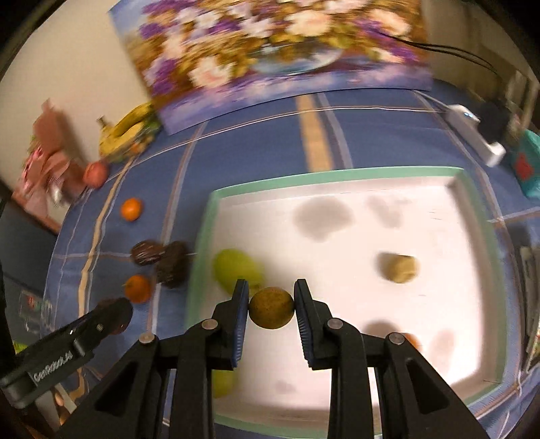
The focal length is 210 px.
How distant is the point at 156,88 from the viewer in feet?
1.00

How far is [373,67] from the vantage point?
9.91 inches

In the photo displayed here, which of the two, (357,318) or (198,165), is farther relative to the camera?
(198,165)

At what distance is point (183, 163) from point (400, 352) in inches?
14.08

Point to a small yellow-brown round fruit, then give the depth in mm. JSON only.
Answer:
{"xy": [272, 308], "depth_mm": 109}

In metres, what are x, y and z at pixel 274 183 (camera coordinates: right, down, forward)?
(0.005, -0.048, 0.206)

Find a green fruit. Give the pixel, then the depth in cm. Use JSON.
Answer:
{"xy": [236, 268], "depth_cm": 16.2}

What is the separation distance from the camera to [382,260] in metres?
0.16

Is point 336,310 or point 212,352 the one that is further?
point 336,310

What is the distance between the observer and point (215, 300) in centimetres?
19.2

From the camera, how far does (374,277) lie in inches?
6.28

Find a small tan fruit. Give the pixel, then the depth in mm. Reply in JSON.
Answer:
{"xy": [400, 268], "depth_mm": 137}

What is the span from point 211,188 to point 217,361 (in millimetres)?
233

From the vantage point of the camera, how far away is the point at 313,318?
83 millimetres

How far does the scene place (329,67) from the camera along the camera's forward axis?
270mm

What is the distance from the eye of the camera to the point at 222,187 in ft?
0.84

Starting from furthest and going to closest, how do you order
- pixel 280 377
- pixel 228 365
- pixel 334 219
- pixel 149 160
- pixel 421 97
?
pixel 149 160 → pixel 421 97 → pixel 334 219 → pixel 280 377 → pixel 228 365

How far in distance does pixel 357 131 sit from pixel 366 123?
0.03 metres

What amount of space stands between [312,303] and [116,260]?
319 millimetres

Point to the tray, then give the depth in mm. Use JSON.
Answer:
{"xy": [338, 176], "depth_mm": 189}

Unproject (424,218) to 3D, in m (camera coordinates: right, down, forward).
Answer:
(0.156, -0.013, 0.165)
